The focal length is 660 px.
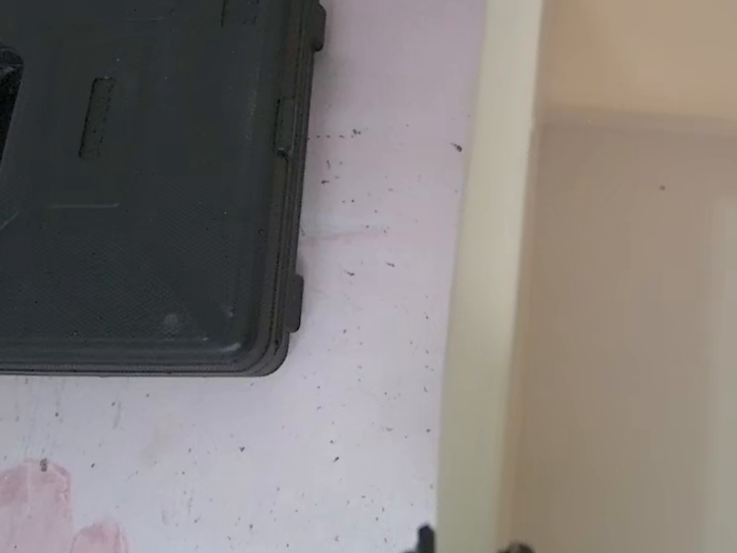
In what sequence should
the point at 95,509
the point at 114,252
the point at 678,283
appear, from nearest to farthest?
the point at 678,283 → the point at 114,252 → the point at 95,509

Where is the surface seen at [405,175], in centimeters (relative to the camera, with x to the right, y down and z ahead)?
(2.4, -5.7, 38.7)

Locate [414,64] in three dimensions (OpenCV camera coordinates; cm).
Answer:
(3.1, -12.4, 40.3)

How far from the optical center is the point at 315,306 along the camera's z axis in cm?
38.1

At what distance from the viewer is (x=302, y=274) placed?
38.7 centimetres

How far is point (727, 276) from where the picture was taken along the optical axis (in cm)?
15.1

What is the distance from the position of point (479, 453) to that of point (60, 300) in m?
0.298

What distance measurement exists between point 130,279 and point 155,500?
0.115m

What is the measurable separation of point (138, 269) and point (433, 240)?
15.1 cm

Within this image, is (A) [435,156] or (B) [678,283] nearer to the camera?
(B) [678,283]

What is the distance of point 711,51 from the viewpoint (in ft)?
0.420

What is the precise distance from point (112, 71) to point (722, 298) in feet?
1.056

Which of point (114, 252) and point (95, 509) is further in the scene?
point (95, 509)

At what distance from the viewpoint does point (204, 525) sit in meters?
0.368

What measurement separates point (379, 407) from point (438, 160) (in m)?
0.135

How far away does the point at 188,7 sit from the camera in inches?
14.32

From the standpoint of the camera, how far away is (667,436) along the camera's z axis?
14.7 centimetres

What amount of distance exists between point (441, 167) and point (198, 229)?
139mm

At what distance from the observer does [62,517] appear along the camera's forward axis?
384mm

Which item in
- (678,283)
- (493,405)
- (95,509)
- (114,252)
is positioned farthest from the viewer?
(95,509)

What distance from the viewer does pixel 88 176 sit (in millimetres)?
352

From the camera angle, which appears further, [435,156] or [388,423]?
[435,156]

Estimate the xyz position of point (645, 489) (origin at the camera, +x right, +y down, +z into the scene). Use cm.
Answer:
(6.2, 4.4, 14.5)
